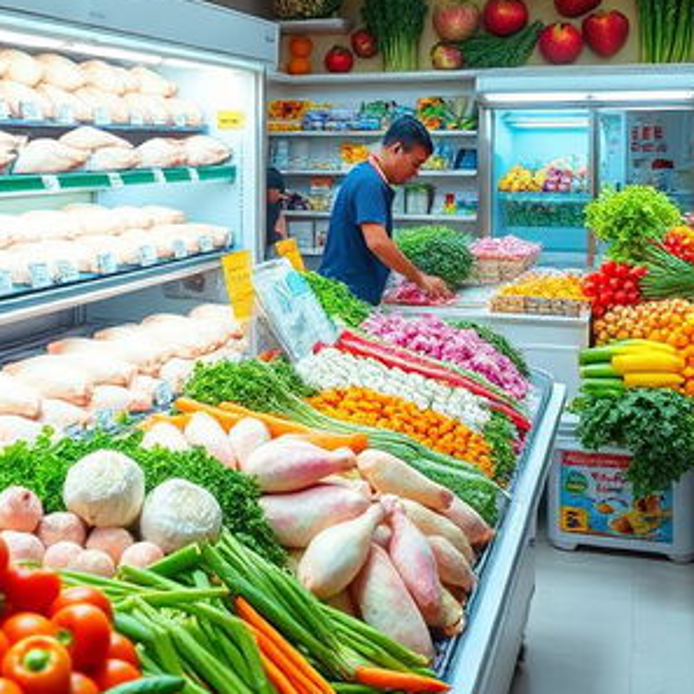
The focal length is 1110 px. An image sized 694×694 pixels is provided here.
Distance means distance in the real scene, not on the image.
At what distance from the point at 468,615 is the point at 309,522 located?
45cm

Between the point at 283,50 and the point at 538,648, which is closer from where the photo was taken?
the point at 538,648

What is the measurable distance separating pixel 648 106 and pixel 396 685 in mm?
7173

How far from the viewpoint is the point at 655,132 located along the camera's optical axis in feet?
29.0

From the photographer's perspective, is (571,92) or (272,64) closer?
(272,64)

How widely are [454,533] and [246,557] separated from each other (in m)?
0.76

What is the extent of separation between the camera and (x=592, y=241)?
7958 mm

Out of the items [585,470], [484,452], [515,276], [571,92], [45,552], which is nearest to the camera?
[45,552]

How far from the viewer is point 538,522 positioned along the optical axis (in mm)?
5856

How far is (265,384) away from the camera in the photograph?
3.25 m

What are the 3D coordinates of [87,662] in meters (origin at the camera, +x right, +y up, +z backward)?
(-0.33, -0.40, -1.45)

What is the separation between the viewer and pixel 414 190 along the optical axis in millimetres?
9252

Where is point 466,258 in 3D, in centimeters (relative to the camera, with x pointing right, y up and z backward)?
(70, 53, -661)

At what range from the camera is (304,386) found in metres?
3.56

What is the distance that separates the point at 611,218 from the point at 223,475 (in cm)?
427

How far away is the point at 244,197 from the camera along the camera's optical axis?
4.90 meters

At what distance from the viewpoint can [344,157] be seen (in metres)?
9.42

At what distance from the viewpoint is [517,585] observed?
343 centimetres

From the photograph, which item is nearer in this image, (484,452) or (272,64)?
(484,452)

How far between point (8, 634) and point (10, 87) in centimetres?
253

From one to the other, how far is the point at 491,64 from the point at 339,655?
743cm

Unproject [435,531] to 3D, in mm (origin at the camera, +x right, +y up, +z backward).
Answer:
(209, -433, -2744)

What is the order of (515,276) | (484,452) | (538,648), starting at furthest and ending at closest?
1. (515,276)
2. (538,648)
3. (484,452)
